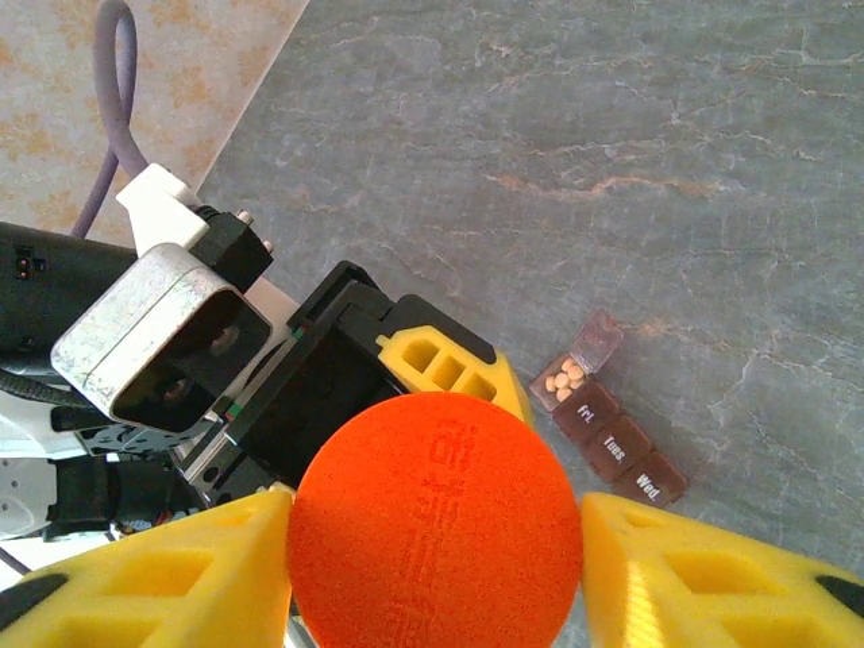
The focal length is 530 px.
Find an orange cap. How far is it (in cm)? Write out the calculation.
Pixel: (436, 533)
Edges: (290, 520), (578, 520)
Size in the image = 578 - 290 = 288 px
Physical size ≈ 4.7 cm
Depth = focal length * physical size / size in the image = 530 * 4.7 / 288 = 8.6 cm
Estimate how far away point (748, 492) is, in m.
0.310
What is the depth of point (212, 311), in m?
0.132
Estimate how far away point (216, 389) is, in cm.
15.1
